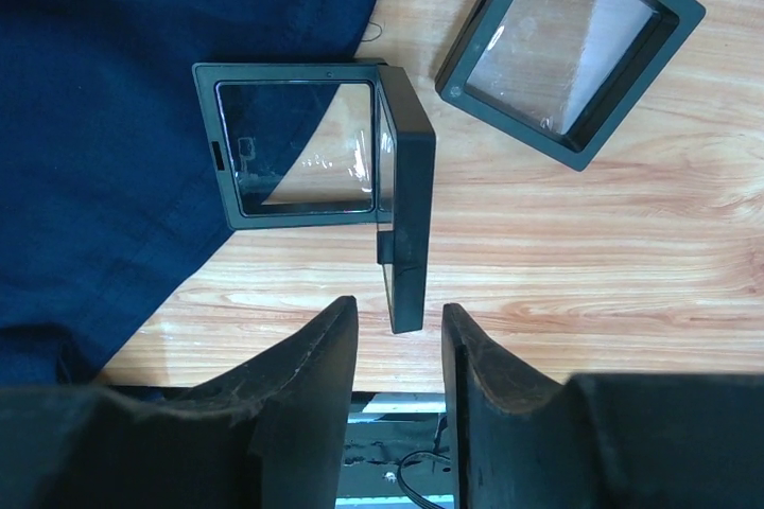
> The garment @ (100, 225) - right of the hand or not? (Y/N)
N
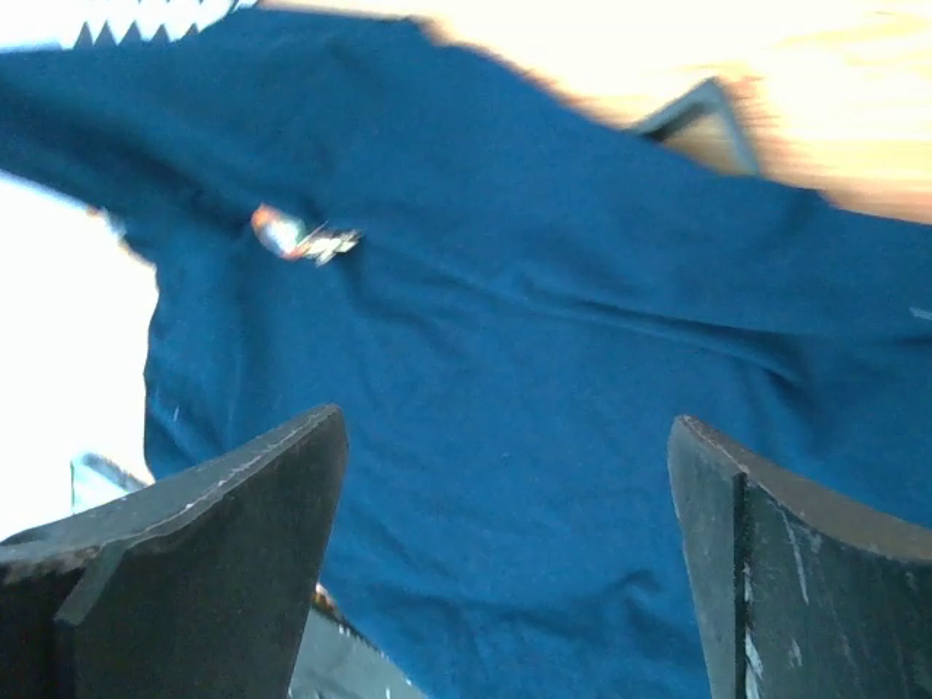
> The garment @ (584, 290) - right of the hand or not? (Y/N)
Y
